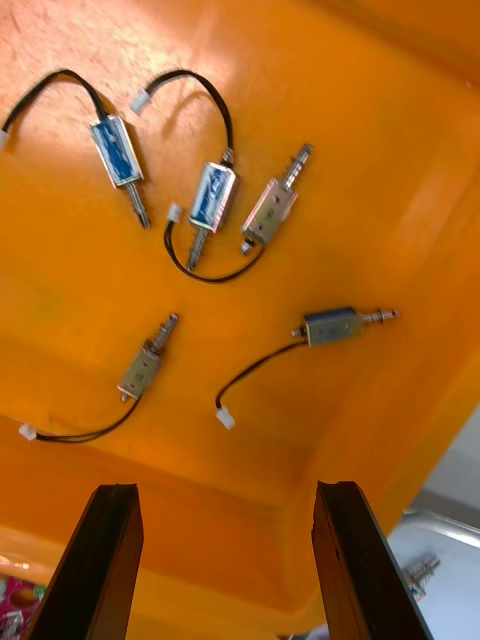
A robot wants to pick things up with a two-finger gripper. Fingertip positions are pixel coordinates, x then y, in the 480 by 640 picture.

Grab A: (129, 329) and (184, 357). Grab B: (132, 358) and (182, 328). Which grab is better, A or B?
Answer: A

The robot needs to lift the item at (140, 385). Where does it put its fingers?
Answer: [[125, 334], [182, 366]]

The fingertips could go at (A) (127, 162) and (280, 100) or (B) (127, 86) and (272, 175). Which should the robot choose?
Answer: B

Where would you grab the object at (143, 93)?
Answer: [[113, 110], [261, 213]]

